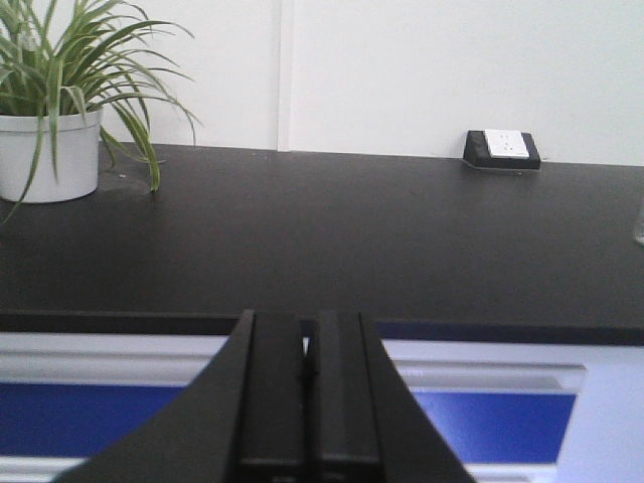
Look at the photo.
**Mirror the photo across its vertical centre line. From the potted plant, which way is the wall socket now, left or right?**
left

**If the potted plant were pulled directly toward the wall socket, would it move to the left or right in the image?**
right

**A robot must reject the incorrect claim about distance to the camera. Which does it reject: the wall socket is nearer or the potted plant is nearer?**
the wall socket is nearer

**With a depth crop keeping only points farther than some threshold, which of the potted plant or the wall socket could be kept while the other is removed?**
the wall socket

